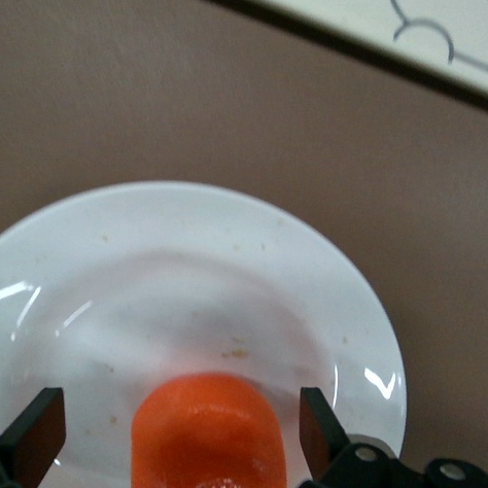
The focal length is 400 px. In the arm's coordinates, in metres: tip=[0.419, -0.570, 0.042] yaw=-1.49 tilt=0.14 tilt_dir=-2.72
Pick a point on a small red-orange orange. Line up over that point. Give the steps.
Small red-orange orange: at (207, 426)
Going straight down, the gripper lands at: (184, 348)
Error right in the image ≈ 0.009 m
Error up in the image ≈ -0.012 m
Image right, in the arm's axes = (cos(yaw), sin(yaw)) = (cos(-1.49), sin(-1.49)) = (0.081, -0.997)
Image up, in the arm's axes = (-sin(yaw), cos(yaw)) = (0.997, 0.081)
Move = error right × image right + error up × image up = 0.009 × (0.081, -0.997) + (-0.012) × (0.997, 0.081) = (-0.011, -0.010) m
Goal = tip + move = (0.419, -0.570) + (-0.011, -0.010) = (0.408, -0.580) m
Length of the move = √((-0.011)² + (-0.010)²) = 0.015 m
Lined up before the move (within 0.02 m)? 0.015 < 0.02, so yes
